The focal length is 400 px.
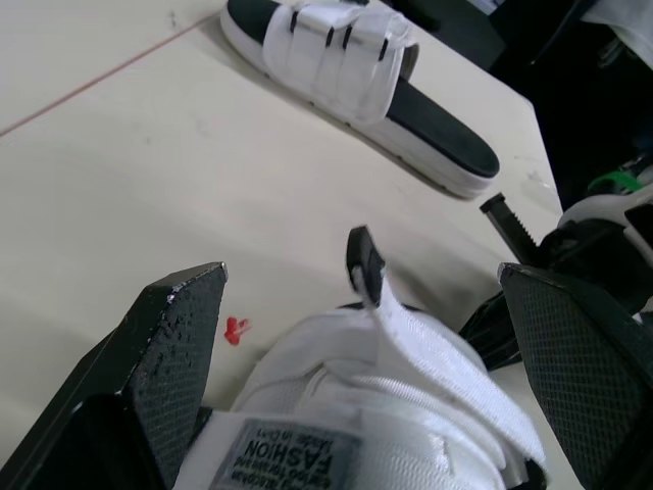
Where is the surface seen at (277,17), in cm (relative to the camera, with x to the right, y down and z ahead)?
(-3.7, -16.2, 28.3)

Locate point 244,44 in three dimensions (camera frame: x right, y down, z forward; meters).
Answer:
(-0.064, -0.152, 0.300)

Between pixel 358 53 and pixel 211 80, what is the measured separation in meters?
0.107

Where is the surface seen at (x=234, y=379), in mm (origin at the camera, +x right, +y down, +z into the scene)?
(-39, 54, 163)

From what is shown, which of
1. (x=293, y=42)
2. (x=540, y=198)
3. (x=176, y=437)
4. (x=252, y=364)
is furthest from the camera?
(x=540, y=198)

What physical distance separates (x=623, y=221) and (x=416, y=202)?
0.485 ft

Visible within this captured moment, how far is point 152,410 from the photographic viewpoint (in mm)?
62

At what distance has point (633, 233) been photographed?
6.97 inches

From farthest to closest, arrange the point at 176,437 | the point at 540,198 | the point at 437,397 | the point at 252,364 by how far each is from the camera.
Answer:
1. the point at 540,198
2. the point at 252,364
3. the point at 437,397
4. the point at 176,437

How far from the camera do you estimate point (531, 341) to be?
89 mm

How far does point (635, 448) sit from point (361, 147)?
28.1 cm

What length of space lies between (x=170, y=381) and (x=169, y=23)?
0.321 m

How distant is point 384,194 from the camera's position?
296mm

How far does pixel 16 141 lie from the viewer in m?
0.186

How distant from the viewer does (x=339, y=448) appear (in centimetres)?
8.5

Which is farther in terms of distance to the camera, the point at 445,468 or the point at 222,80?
the point at 222,80

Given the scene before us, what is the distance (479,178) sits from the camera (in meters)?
0.333

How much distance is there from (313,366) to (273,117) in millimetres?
217

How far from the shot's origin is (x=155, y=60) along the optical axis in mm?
272

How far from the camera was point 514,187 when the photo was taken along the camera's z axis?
411 mm

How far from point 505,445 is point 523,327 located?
0.119 feet

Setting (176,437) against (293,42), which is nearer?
(176,437)

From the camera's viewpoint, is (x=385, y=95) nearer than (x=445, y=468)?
No
